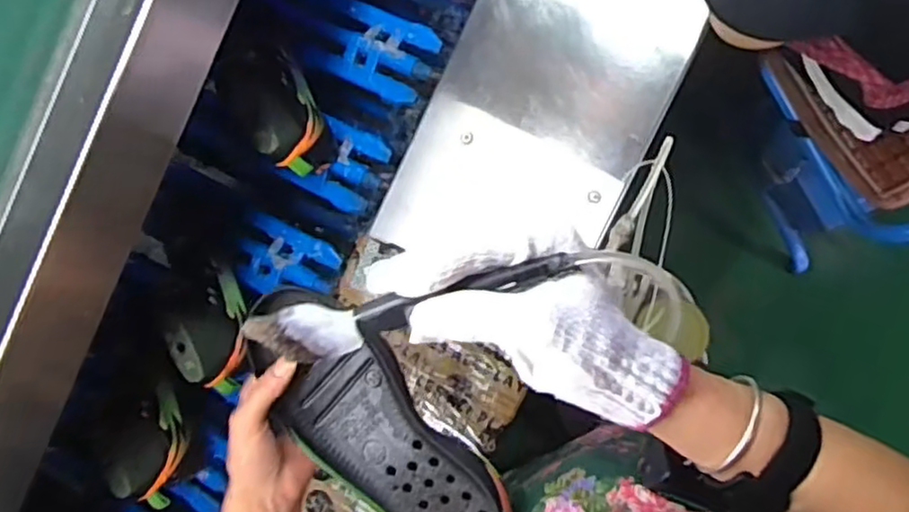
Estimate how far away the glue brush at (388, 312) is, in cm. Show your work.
Opposite edges: (241, 333), (577, 268)
Actual span across the line of sight ≈ 17.5 cm
Span in the image = √((577 − 241)² + (333 − 268)²) = 342 px
Focal length ≈ 700 px
Distance = focal length × actual span / span in the image = 700 × 17.5 / 342 = 35.8 cm
